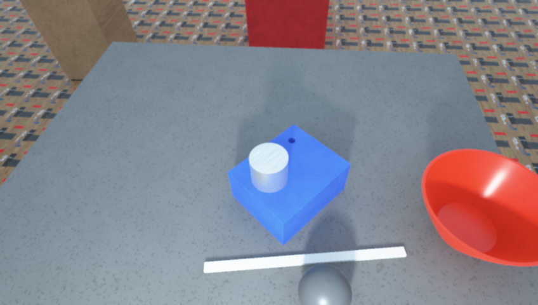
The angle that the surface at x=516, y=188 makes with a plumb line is 29 deg.
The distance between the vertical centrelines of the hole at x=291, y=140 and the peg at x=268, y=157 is 3 inches.
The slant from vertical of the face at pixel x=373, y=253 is 90 deg.
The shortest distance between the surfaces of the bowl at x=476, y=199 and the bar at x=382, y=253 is 2 inches.
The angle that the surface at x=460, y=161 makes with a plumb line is 27 deg.
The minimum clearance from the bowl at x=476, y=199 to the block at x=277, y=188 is 4 inches.
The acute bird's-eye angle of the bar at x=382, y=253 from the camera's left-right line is 4 deg.
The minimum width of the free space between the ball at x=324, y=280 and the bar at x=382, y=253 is 1 inch.
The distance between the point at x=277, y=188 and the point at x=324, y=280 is 5 inches.
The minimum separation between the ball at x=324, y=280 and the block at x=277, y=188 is 2 inches.
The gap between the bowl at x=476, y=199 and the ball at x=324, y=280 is 5 inches.
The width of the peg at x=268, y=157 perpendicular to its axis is 2 inches.
